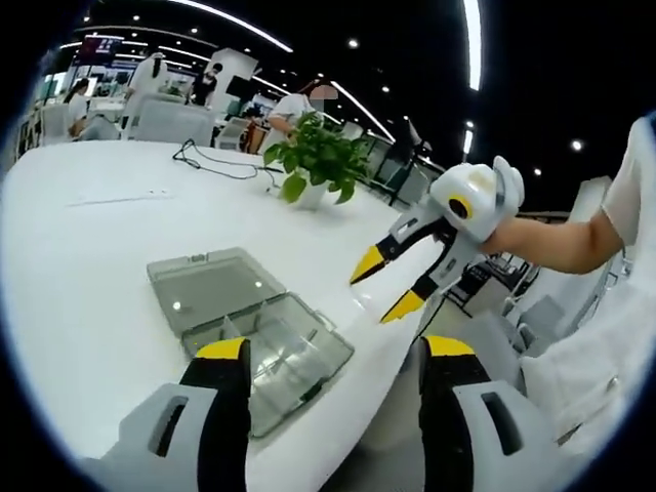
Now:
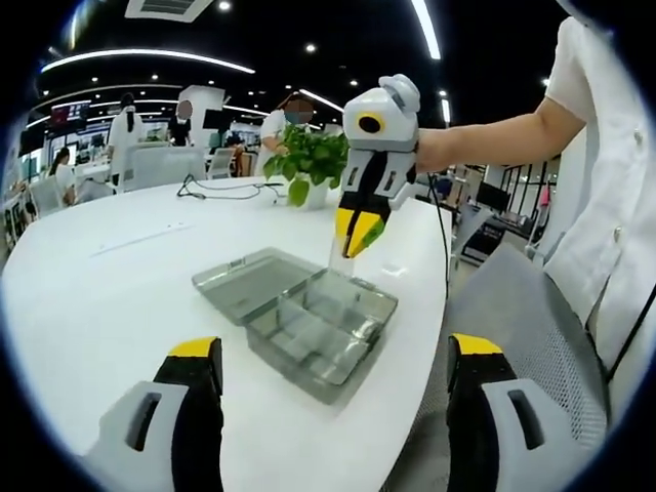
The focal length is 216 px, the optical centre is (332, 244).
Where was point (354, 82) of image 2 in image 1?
[385, 88]
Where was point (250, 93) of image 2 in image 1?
[282, 71]
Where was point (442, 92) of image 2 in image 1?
[469, 123]
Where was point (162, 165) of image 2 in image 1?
[171, 120]
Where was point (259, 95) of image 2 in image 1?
[290, 75]
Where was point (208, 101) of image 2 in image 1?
[238, 68]
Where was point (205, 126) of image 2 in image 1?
[228, 92]
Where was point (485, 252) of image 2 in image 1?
[467, 292]
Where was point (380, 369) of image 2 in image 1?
[315, 416]
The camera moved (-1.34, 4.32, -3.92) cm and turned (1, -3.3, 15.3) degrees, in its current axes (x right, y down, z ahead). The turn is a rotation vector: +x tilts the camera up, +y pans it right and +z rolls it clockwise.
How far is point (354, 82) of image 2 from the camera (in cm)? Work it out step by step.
Same point in image 1: (385, 88)
Lens distortion: too large to triangulate
Depth by eye ≈ 362.6 cm
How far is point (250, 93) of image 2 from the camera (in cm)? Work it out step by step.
Same point in image 1: (282, 71)
Lens distortion: too large to triangulate
Depth by eye ≈ 426.3 cm
